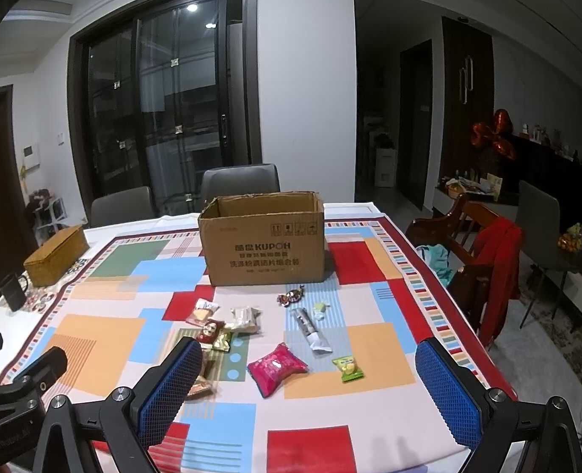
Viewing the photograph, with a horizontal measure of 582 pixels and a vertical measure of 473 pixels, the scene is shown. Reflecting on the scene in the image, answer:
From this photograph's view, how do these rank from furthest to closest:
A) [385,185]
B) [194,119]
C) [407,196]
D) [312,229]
1. [385,185]
2. [407,196]
3. [194,119]
4. [312,229]

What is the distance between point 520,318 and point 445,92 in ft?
7.04

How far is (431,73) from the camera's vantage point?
86.06 inches

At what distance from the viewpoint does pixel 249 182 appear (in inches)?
47.00

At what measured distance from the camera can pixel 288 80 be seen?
138.0cm

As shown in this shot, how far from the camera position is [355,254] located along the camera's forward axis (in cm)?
61.7

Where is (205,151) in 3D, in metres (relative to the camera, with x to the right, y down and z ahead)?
(-0.596, -0.596, 1.685)

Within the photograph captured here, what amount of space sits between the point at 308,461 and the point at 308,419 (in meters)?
0.06

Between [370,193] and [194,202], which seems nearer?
[194,202]

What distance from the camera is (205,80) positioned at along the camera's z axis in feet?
4.79

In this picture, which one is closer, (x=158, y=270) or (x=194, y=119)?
(x=158, y=270)

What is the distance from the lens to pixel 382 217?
2.690ft

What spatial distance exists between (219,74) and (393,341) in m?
1.75

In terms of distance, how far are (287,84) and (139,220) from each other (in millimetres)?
1118

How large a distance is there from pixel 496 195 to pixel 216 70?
274.1 cm

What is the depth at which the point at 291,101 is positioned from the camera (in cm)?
144.3

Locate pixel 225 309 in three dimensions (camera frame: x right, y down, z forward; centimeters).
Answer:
(-12.3, 13.4, 46.3)

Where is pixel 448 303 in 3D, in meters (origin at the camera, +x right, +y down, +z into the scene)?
(0.302, 0.124, 0.425)

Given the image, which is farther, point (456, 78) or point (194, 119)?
point (456, 78)

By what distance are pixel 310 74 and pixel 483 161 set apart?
2099 mm

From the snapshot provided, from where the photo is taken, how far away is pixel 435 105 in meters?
2.24

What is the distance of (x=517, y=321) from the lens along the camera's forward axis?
3.796 ft

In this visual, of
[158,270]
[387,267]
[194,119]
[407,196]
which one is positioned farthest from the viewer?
[407,196]
